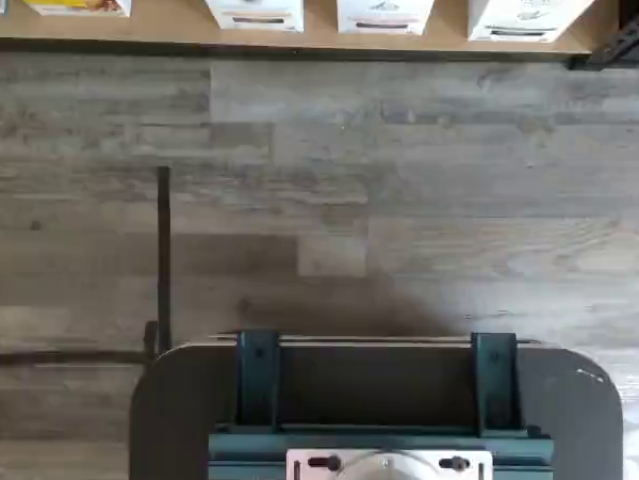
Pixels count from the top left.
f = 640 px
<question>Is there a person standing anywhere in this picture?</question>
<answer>No, nobody is visible.</answer>
<question>Report the point-to-point distance between the point at 112,158 and the white box at 249,2. Answer in cm. Leave out the unit.</question>
<answer>34.5</answer>
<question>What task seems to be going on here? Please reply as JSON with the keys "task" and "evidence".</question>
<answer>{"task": "unclear, possibly approaching or viewing a shelf of boxes", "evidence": "boxes sit along a wooden shelf at the top, and the gripper isn't holding anything that can be seen"}</answer>
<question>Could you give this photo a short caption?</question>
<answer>Looking down at a wood-look floor beside a shelf</answer>
<question>Give me the range from the camera to the point at 112,158. Answer in cm. Leave out the unit.</question>
<answer>101.1</answer>
